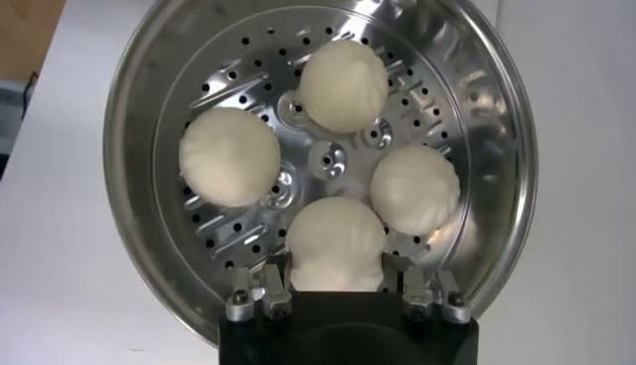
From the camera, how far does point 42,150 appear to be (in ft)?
1.258

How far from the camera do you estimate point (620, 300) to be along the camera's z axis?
1.700 ft

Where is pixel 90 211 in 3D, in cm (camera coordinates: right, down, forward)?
(-27.3, 2.7, 38.6)

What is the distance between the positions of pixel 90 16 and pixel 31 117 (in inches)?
5.82

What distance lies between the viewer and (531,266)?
497 mm

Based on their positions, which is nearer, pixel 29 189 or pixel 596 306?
pixel 29 189

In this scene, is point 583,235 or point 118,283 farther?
point 583,235

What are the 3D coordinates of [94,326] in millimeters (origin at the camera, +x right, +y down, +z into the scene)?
(-259, 158, 371)

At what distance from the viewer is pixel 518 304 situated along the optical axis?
483 millimetres

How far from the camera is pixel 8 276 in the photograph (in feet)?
1.184

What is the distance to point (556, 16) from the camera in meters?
0.571

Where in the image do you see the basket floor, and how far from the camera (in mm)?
[224, 95], 282 mm

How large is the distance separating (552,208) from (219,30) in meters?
0.545

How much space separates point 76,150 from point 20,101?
0.637m

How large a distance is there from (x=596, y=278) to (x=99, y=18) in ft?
2.678

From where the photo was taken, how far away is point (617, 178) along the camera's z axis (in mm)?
554

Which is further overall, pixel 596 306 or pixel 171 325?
pixel 596 306

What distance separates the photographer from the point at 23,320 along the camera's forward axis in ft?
1.175
